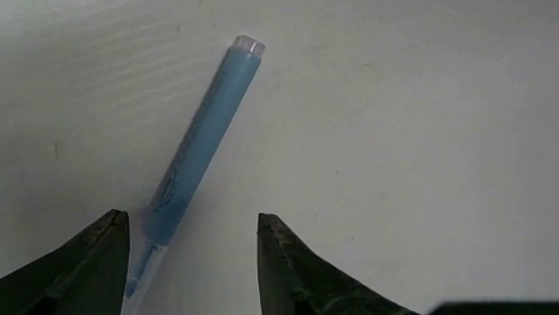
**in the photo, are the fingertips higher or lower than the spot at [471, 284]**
higher

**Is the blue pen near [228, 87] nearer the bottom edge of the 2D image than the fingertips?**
no

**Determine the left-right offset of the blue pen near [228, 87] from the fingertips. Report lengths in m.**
right by 0.012 metres

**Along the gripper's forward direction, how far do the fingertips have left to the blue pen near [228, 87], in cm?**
approx. 5.2 centimetres

